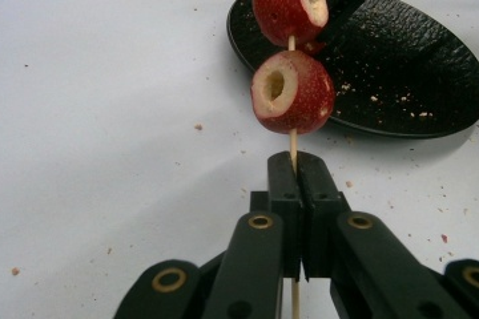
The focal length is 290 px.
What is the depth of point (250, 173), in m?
0.163
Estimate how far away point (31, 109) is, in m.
0.166
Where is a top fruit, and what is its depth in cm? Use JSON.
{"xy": [288, 17], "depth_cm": 9.8}
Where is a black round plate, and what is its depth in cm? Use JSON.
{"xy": [407, 73], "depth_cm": 23.5}
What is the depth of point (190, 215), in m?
0.143
